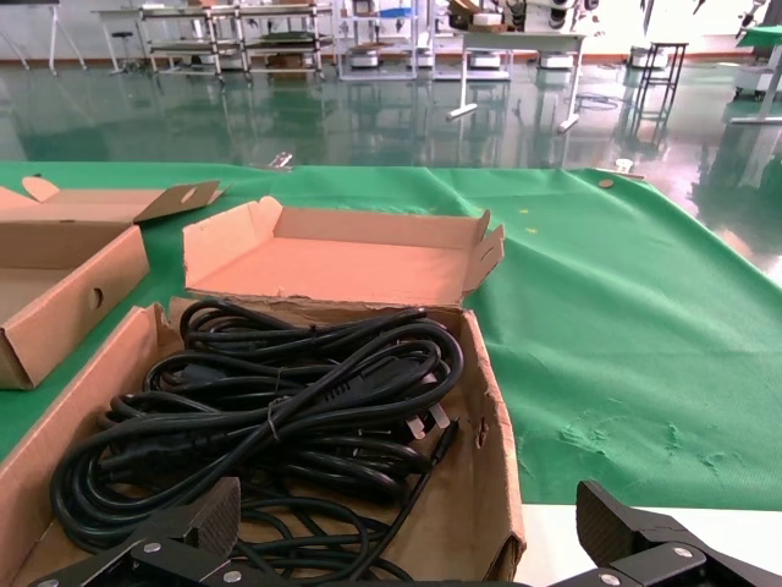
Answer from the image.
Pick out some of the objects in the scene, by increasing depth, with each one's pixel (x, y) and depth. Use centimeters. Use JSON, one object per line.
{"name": "white table", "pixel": [554, 553], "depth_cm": 23.2}
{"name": "black power cable", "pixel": [269, 402], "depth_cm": 30.8}
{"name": "green tablecloth", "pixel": [633, 351], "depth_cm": 36.2}
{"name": "open cardboard box", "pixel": [299, 267], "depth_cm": 46.1}
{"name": "open cardboard box", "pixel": [67, 257], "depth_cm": 48.1}
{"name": "white table", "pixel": [572, 43], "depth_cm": 266.9}
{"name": "black stool", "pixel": [671, 82], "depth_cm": 401.2}
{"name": "metal rolling cart", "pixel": [310, 42], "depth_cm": 472.2}
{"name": "metal rolling cart", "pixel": [356, 60], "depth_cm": 480.4}
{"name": "metal rolling cart", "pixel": [213, 47], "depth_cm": 492.3}

